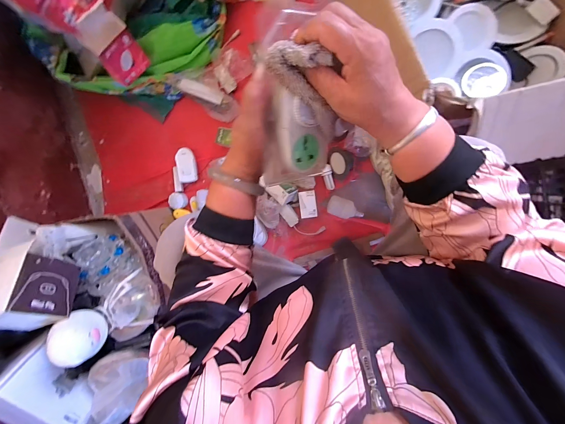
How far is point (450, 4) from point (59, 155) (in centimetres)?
118.2

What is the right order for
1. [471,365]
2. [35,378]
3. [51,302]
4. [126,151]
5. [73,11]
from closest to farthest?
1. [471,365]
2. [51,302]
3. [35,378]
4. [73,11]
5. [126,151]

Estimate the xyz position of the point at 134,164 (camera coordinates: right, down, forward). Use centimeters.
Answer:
(-53.2, -16.9, 90.2)

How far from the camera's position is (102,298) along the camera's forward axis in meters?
0.576

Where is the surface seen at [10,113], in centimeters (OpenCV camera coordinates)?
(-79.1, -28.6, 72.8)

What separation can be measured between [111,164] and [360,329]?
100.3cm

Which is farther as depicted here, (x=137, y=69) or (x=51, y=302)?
(x=137, y=69)

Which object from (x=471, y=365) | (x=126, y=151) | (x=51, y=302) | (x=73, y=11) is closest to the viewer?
(x=471, y=365)

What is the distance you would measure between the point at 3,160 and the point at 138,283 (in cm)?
53.3

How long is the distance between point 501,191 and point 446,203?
46mm

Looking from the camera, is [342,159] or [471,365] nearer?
[471,365]

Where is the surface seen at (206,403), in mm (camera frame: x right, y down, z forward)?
(-59, 149, 195)

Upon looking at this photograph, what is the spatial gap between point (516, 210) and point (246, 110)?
0.935ft

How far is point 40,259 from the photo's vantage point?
49.3 cm

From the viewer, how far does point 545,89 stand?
15.77 inches

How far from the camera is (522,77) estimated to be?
55.5cm

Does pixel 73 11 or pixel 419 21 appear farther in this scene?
pixel 73 11

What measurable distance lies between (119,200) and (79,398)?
1.942 feet

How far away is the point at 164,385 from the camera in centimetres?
22.4

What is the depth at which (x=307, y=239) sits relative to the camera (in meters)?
0.828

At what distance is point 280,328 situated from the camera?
27.6 cm

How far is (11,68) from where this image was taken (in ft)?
2.475

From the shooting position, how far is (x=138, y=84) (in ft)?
2.441
